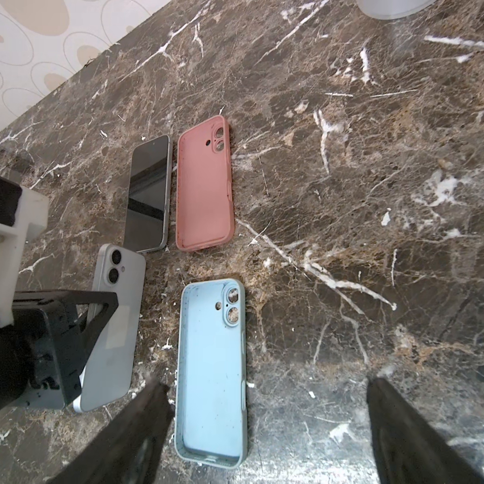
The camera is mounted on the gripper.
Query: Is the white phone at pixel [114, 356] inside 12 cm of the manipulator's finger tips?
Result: No
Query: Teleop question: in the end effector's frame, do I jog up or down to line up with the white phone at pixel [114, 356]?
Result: It's down.
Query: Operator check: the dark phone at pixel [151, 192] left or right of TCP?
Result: My answer: left.
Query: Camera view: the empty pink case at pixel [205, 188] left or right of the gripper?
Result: The empty pink case at pixel [205, 188]? left.
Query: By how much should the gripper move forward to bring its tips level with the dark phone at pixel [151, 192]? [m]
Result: I'd say 0.275 m.
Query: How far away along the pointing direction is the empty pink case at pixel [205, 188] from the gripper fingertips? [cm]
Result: Around 24.8 cm to go.
